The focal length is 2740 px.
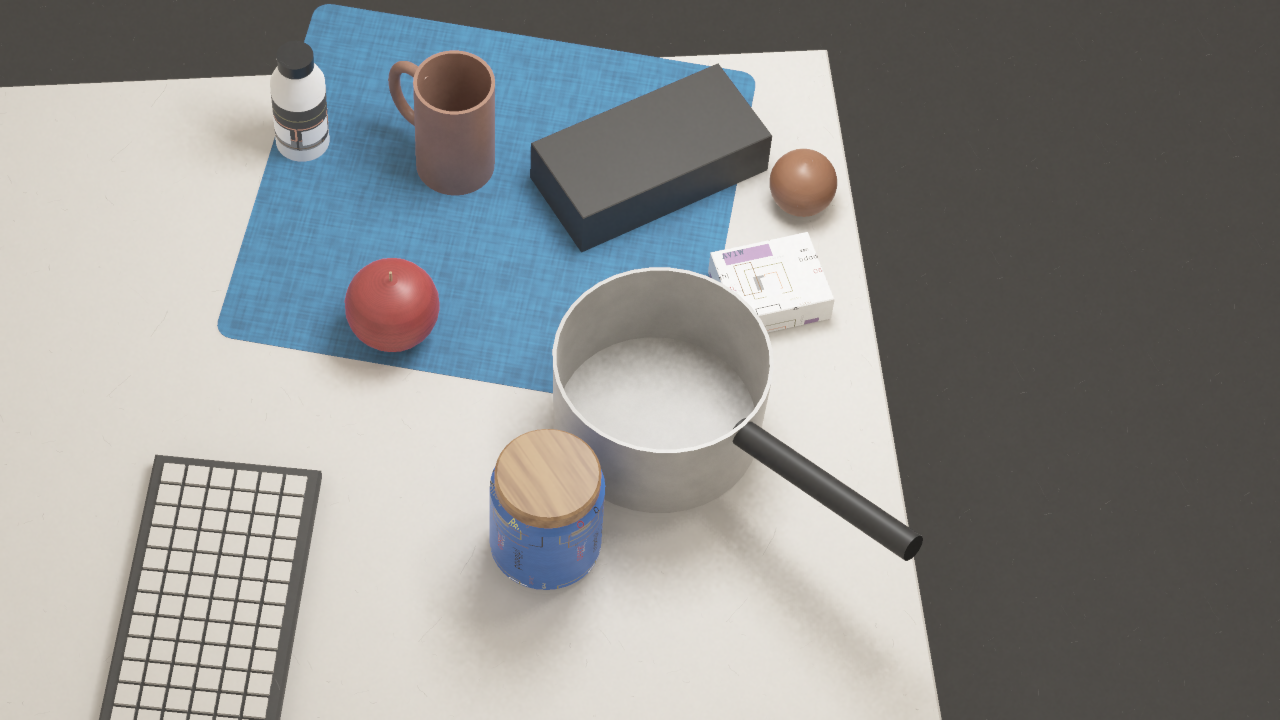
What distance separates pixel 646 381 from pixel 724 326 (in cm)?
7.9

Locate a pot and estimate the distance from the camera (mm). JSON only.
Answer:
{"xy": [684, 393], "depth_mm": 2190}

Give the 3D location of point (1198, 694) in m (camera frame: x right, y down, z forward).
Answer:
(0.567, 0.340, 2.779)

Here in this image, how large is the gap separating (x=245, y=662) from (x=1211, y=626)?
1.187 meters

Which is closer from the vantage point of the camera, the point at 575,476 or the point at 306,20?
the point at 575,476

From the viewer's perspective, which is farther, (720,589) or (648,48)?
(648,48)

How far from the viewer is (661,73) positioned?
7.786ft

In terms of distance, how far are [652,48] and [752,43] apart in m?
0.118

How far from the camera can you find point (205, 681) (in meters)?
2.019

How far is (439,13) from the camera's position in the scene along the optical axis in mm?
3220

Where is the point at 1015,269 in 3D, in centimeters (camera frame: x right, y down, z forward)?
(41.9, -10.1, 305.8)

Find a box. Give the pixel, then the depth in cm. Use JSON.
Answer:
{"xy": [777, 280], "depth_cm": 222.4}

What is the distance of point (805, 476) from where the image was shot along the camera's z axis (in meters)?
2.035

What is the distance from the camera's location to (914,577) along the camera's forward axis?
6.936ft

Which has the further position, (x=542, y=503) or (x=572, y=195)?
(x=572, y=195)

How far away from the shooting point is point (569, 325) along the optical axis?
83.82 inches

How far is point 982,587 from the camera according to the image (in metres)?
2.835

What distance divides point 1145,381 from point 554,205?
95.4 centimetres

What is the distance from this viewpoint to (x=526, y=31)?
10.537ft
